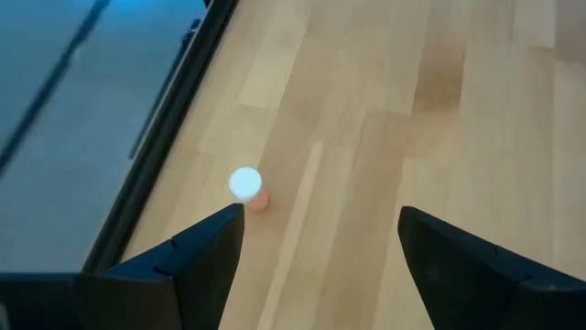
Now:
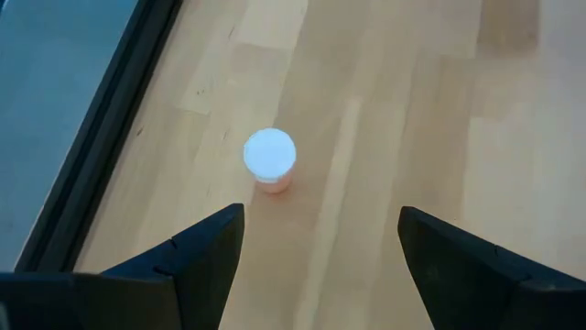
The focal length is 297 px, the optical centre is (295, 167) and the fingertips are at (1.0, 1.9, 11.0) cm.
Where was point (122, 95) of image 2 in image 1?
[159, 143]
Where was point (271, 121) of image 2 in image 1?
[258, 159]
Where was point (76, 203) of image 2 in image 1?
[124, 219]
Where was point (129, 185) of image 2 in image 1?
[160, 205]
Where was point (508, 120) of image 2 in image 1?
[434, 160]
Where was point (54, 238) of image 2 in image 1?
[108, 246]
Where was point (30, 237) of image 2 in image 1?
[93, 247]
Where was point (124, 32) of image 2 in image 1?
[163, 100]
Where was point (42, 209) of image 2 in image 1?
[103, 225]
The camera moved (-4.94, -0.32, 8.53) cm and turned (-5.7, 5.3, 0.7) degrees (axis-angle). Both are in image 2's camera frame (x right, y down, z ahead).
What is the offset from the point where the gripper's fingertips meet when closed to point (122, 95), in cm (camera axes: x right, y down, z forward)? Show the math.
Match in image 1: (159, 143)
Lens distortion: small
Corrected for the turn = (159, 143) rotated by (5.7, -5.3, -0.7) degrees = (122, 113)
Shift in y = 113 - 95 = 18 px
Pixels from centre = 113 - 167 = -54 px
Depth = (focal length * move down - pixels from centre * move ahead) / shift = (297 * (-0.32) - (-54) * 8.53) / 18 = (-95.04 - (-460.62)) / 18 = 365.58 / 18 = 20.3 cm
Right of the camera: about -12.0 cm
Down from the camera: about -5.0 cm
Offset = (right, down, depth) - fingertips = (-12.0, -5.0, 20.3) - (1.0, 1.9, 11.0) = (-13.0, -6.9, 9.3) cm
If I closed now, would that point be between the fingertips? no
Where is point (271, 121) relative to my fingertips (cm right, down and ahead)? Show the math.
Match in image 1: (258, 159)
Lens distortion: small
Corrected for the turn = (258, 159) rotated by (5.7, -5.3, -0.7) degrees = (229, 129)
Shift in x = 229 - 271 = -42 px
Pixels from centre = 229 - 295 = -66 px
Depth = (focal length * move right - pixels from centre * move ahead) / shift = (297 * (-4.94) - (-66) * 8.53) / (-42) = (-1467.18 - (-562.98)) / (-42) = -904.2 / (-42) = 21.5 cm
Right of the camera = (x - centre x) * depth / focal length = (271 - 295) * 21.5 / 297 = -1.7 cm
Down from the camera = (y - centre y) * depth / focal length = (121 - 167) * 21.5 / 297 = -3.3 cm
Offset = (right, down, depth) - fingertips = (-1.7, -3.3, 21.5) - (1.0, 1.9, 11.0) = (-2.7, -5.2, 10.5) cm
If I closed now, would that point be between the fingertips? no
